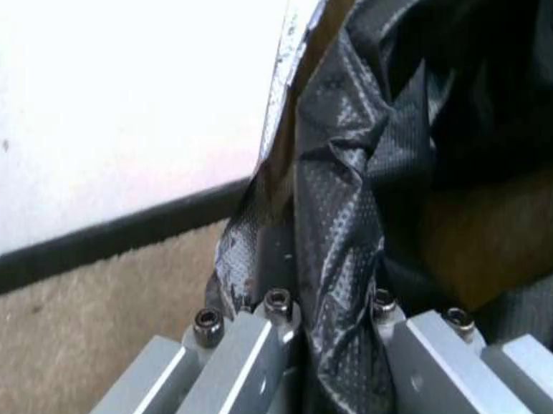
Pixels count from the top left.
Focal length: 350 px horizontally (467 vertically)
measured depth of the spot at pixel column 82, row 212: 16.4 inches
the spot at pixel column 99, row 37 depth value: 12.3 inches
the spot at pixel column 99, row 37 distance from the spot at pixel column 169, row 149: 4.8 inches
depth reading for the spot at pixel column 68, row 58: 12.1 inches
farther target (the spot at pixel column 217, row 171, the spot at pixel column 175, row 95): the spot at pixel column 217, row 171
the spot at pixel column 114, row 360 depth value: 16.6 inches
